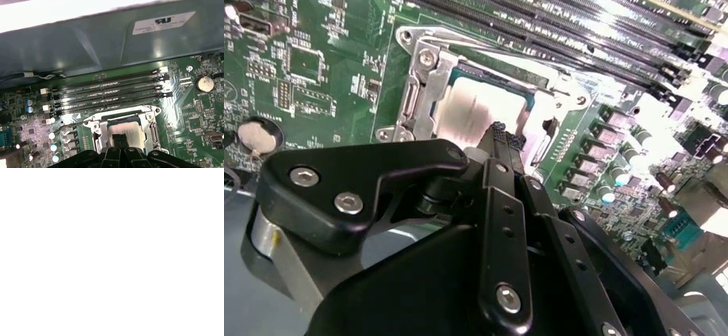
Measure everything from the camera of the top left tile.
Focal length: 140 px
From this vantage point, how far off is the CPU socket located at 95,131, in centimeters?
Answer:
17.8
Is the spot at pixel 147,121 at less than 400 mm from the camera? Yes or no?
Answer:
Yes
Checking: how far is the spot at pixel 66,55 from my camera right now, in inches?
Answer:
4.4
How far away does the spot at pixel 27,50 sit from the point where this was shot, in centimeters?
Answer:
8.7
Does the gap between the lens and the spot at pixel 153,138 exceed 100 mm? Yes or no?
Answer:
Yes
